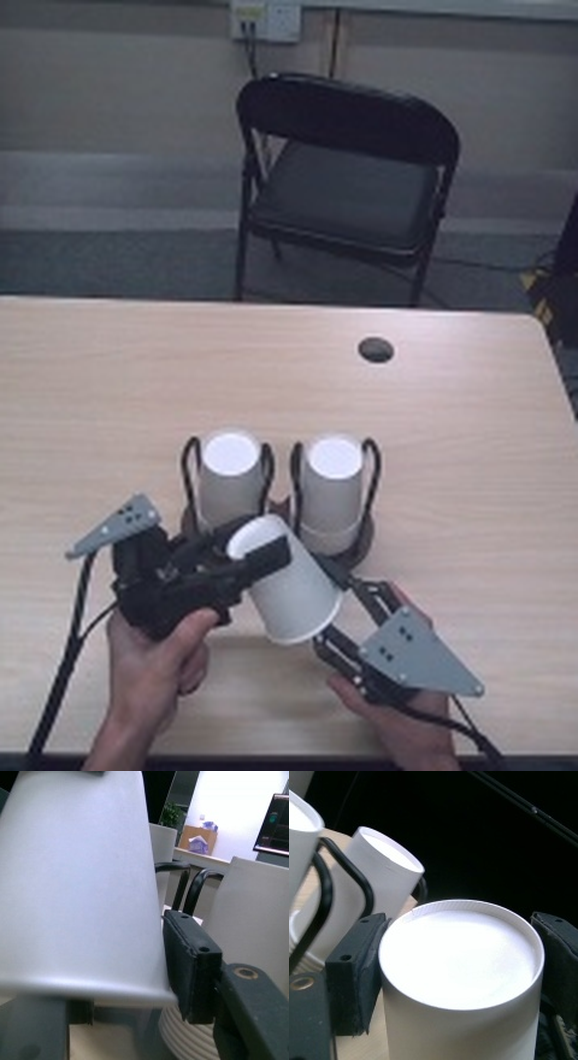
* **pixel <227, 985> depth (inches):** 2.8
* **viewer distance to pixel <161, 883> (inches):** 8.1
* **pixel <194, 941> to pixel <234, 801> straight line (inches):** 122.5
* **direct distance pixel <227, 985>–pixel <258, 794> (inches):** 122.6
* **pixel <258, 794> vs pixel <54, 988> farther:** pixel <258, 794>
